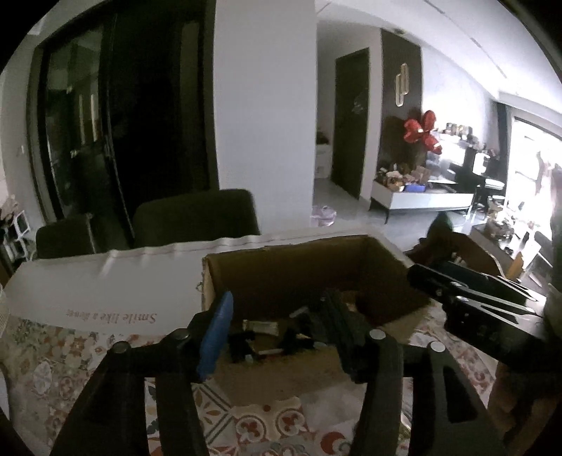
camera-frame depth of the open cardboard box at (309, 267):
11.5 inches.
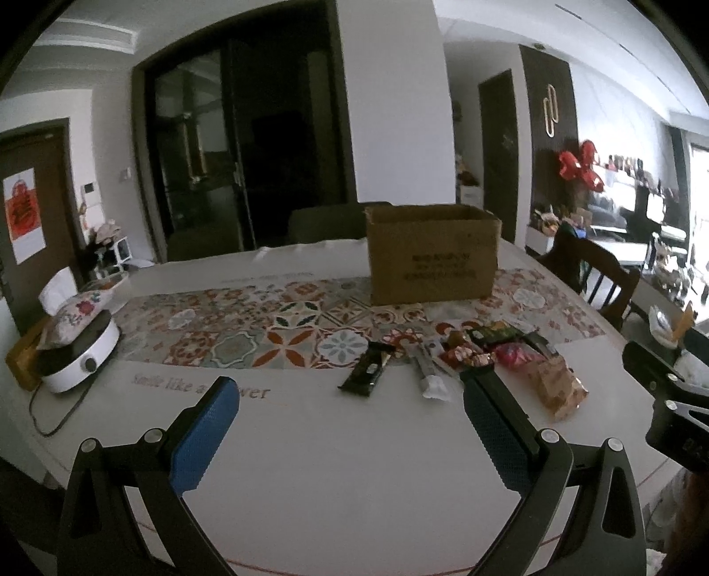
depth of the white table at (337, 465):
9.1 inches.
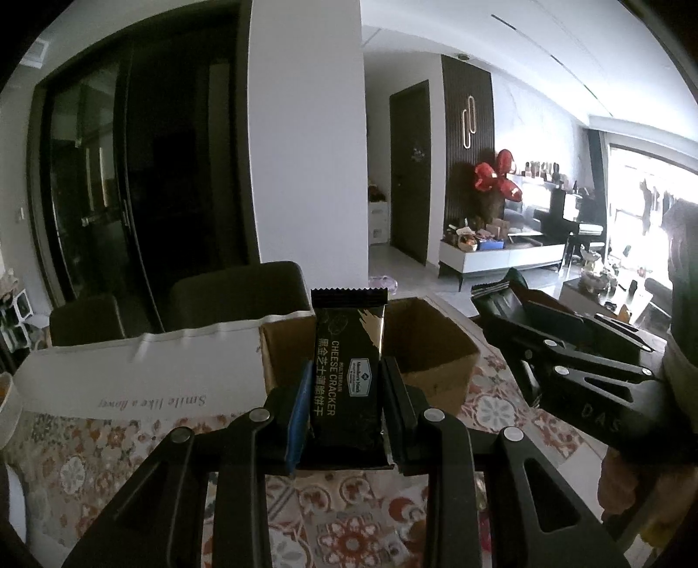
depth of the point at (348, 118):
44.9 inches.
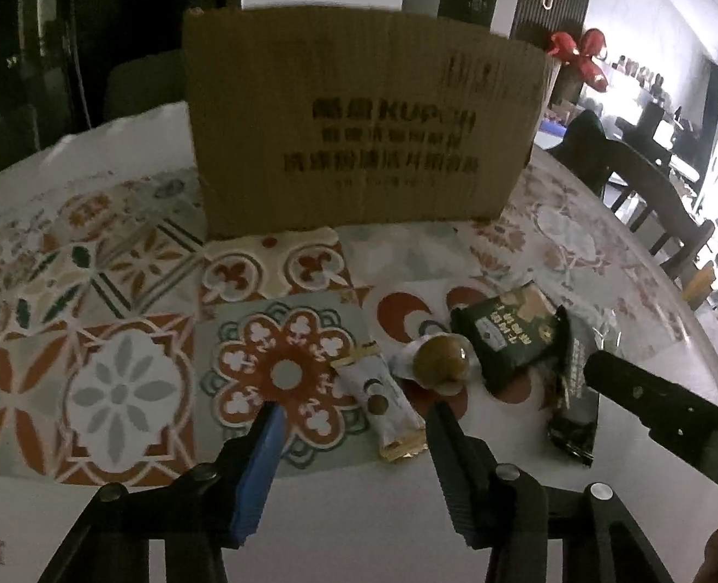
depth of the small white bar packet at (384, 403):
5.5 inches.
